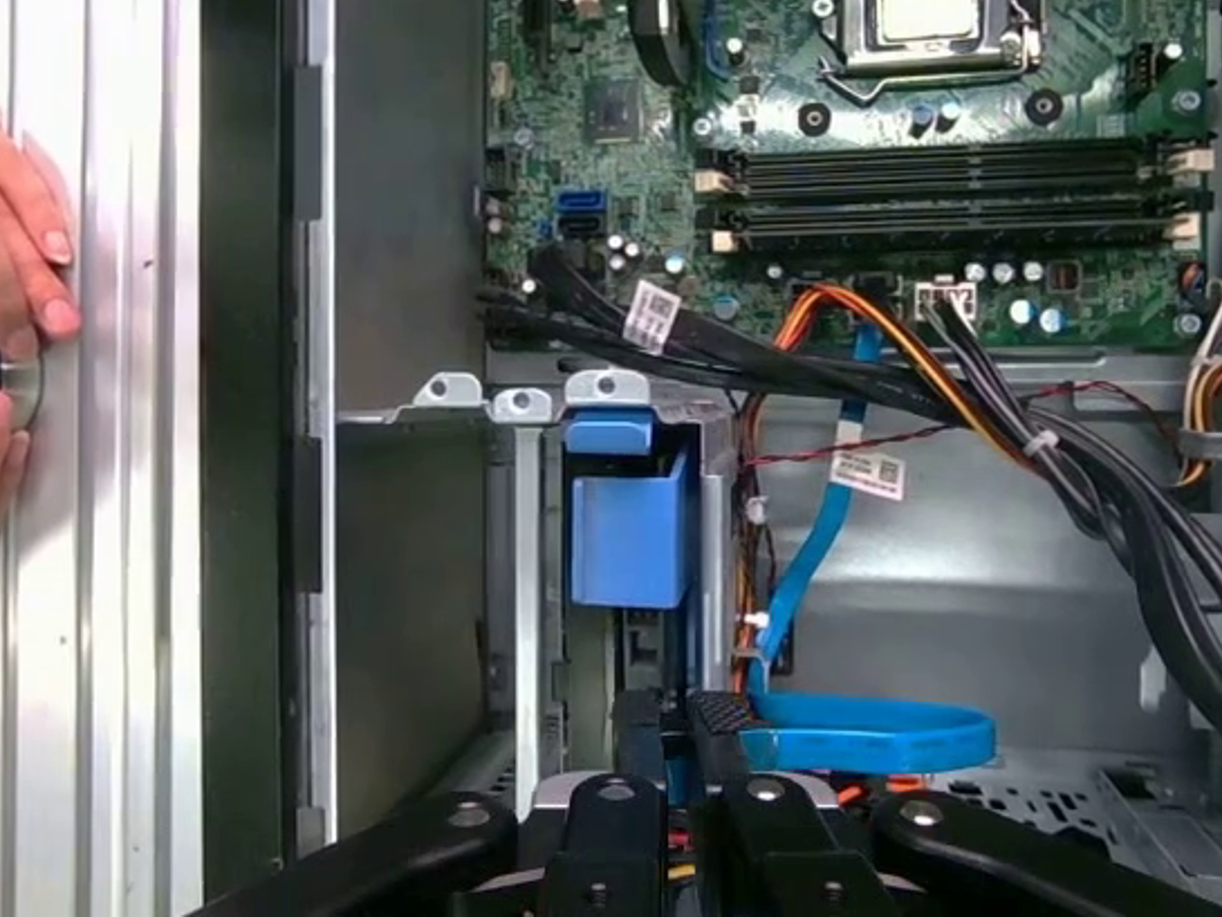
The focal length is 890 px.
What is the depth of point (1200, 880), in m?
0.247
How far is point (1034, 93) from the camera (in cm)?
29.7
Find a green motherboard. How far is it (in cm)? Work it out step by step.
Position in the image: (940, 86)
Edge pixels: (489, 81), (1207, 95)
Size in pixels = sqrt((1207 - 489)**2 + (95 - 81)**2) = 718 px
Actual size ~ 24.6 cm
Distance from the camera = focal length * actual size / size in pixels = 890 * 24.6 / 718 = 30.5 cm
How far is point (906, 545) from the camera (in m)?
0.323
